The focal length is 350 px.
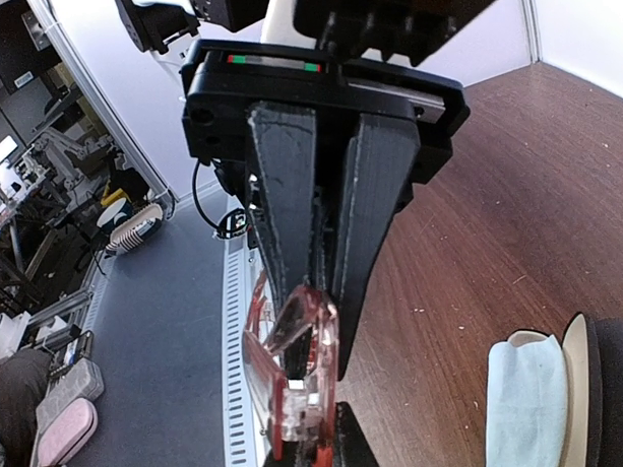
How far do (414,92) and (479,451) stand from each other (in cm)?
29.1

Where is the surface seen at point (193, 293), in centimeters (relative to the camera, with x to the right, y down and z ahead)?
(-19.3, 9.9, 53.6)

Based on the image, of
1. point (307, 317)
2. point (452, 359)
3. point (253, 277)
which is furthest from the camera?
point (253, 277)

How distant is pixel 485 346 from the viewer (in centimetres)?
30.2

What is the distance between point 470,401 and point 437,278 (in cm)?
15.3

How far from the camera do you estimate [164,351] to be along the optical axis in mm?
466

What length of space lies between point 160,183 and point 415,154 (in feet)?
2.596

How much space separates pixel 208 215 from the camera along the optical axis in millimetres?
697

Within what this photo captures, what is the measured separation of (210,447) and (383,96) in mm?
392

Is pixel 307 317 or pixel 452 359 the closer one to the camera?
pixel 307 317

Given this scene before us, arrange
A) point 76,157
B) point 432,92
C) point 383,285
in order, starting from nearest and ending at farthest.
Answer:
point 432,92 < point 383,285 < point 76,157

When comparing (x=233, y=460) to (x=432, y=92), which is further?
(x=233, y=460)

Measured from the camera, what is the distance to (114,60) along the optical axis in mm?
581

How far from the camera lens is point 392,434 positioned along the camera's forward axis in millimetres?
279

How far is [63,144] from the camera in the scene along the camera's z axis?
105.5 cm

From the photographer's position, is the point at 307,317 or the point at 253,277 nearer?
the point at 307,317

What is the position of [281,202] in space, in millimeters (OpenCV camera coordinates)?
(-8, -8, 90)

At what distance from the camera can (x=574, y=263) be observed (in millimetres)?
312

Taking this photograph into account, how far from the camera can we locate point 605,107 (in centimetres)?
45.6

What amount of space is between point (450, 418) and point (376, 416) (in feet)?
0.236

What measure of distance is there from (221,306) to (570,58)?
2.971ft

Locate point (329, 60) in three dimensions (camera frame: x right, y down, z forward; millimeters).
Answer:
(6, -56, 101)

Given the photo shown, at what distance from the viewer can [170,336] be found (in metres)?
0.485
